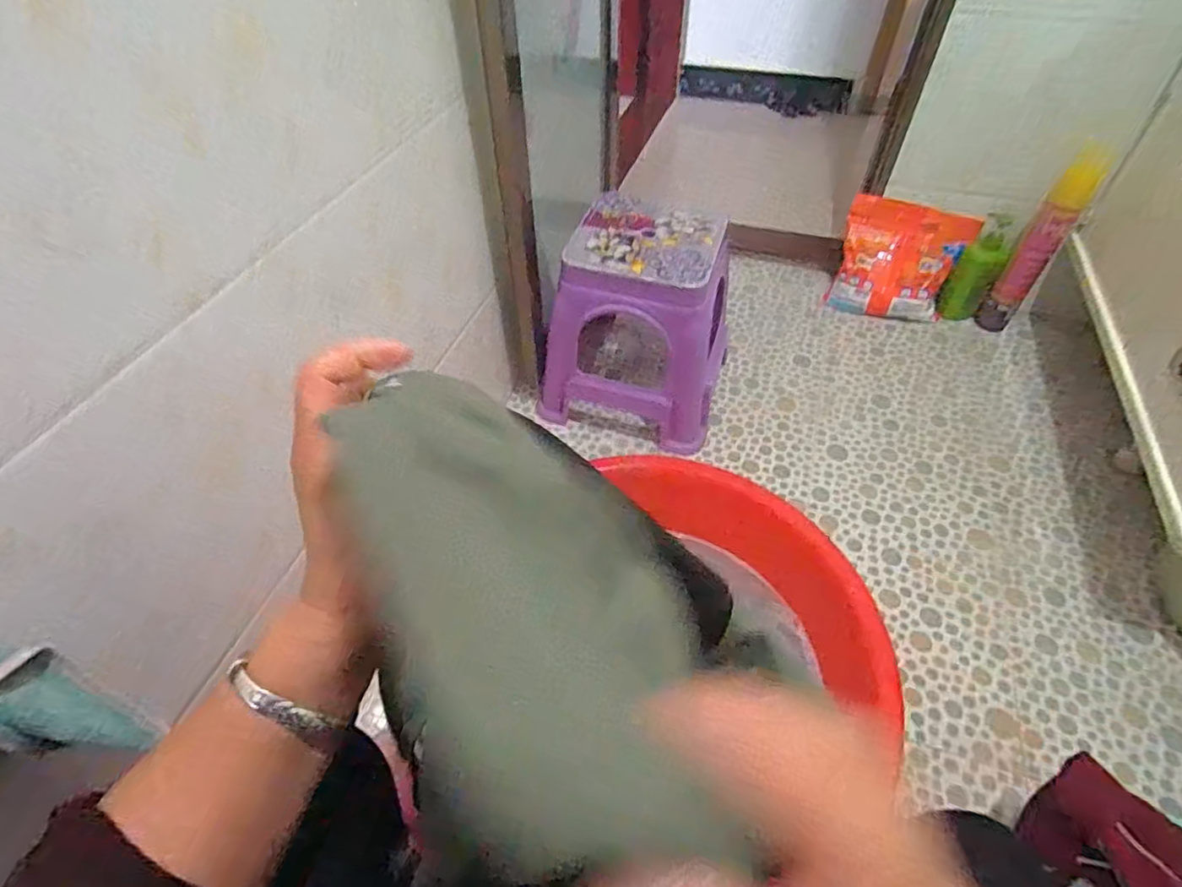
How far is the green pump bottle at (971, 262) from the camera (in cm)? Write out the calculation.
Edges: (1009, 217), (946, 320)
True size ≈ 26.0 cm
Apparent size = √((1009 − 946)² + (320 − 217)²) = 121 px
Focal length ≈ 590 px
Depth = focal length × true size / apparent size = 590 × 26.0 / 121 = 126.8 cm
